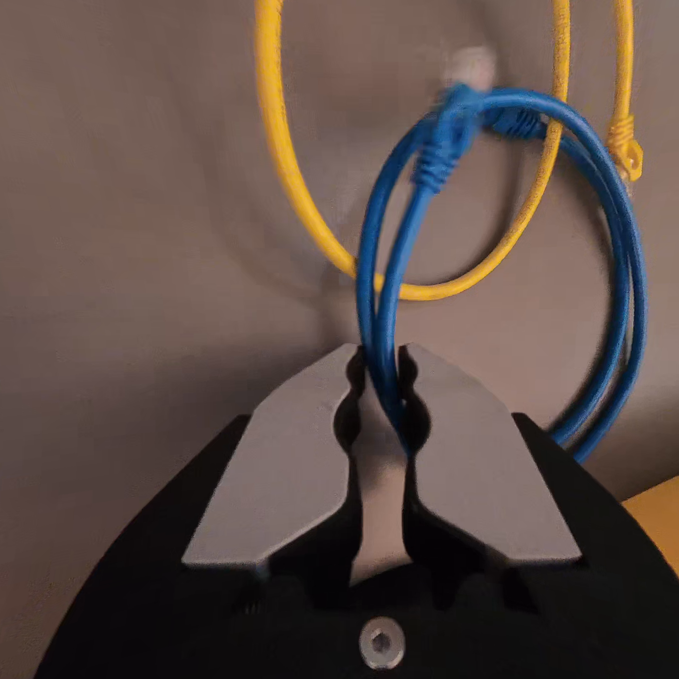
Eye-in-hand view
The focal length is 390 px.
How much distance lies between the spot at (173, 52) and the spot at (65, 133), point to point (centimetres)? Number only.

4.4

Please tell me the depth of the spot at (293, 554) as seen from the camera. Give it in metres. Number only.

0.064

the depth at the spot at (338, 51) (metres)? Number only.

0.161

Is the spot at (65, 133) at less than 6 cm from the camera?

No

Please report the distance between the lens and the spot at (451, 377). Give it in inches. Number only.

4.2

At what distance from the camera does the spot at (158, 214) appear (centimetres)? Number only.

13.9

